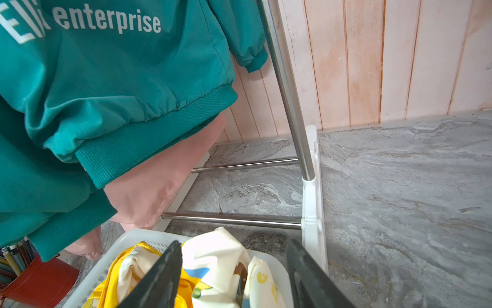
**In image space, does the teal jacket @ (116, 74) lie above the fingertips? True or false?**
true

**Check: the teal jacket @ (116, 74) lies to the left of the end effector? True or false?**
true

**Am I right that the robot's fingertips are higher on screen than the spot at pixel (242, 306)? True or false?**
true

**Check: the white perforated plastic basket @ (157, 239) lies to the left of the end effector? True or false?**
true

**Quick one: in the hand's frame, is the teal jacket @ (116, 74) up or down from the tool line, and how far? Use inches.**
up 2.8in

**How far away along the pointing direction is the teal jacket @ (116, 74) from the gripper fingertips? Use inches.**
roughly 8.0in

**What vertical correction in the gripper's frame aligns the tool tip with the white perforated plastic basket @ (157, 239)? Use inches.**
down 6.2in

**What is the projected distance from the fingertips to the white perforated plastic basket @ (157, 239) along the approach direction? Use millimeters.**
roughly 130mm

